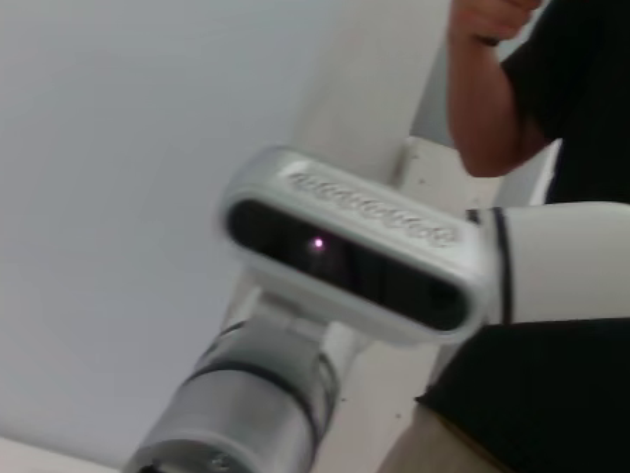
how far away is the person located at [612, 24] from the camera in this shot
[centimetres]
Roughly 80.3 centimetres.
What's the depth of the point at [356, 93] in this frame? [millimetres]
Roughly 1375 millimetres.
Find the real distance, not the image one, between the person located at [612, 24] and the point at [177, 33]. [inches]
Roughly 16.5 inches.
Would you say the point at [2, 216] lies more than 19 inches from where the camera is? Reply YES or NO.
YES.
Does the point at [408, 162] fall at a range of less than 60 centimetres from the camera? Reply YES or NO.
NO.
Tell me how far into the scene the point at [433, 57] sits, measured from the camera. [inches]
Roughly 55.4 inches.
